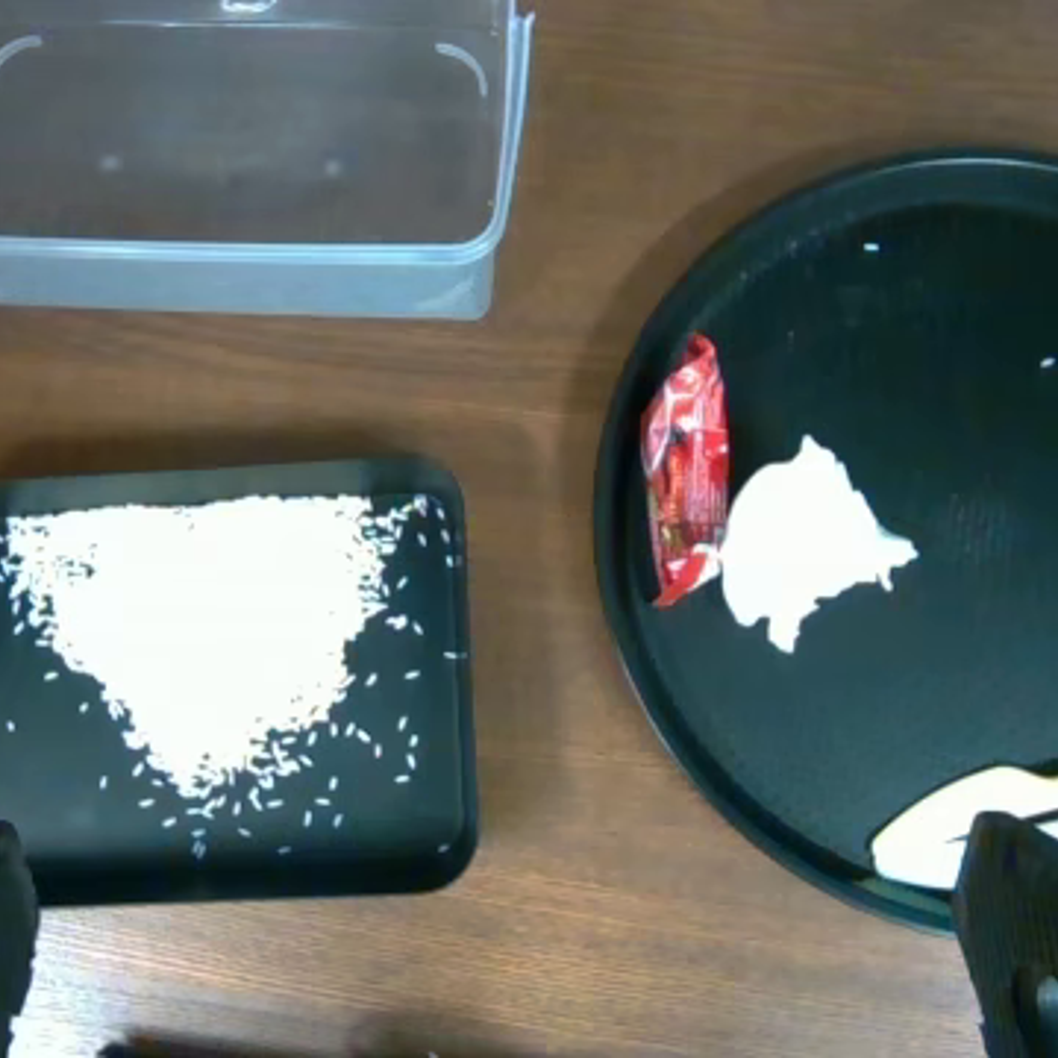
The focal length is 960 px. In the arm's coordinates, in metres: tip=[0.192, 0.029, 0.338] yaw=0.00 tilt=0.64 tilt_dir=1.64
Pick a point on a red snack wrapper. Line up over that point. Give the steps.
Red snack wrapper: pixel (686, 421)
Where the gripper would land: (534, 745)
Offset right in the picture ≈ 0.066 m
Offset up in the picture ≈ 0.142 m
Picture right, in the arm's axes = (cos(yaw), sin(yaw)) = (cos(0.00), sin(0.00)) = (1.000, 0.000)
Picture up, in the arm's axes = (-sin(yaw), cos(yaw)) = (0.000, 1.000)
Move = offset right · picture right + offset up · picture up = 0.066 · (1.000, 0.000) + 0.142 · (0.000, 1.000) = (0.066, 0.142) m
Goal = tip + move = (0.192, 0.029) + (0.066, 0.142) = (0.258, 0.171) m
Distance to move = √(0.066² + 0.142²) = 0.157 m
Already lined up (within 0.02 m)? 0.157 ≥ 0.02, so no
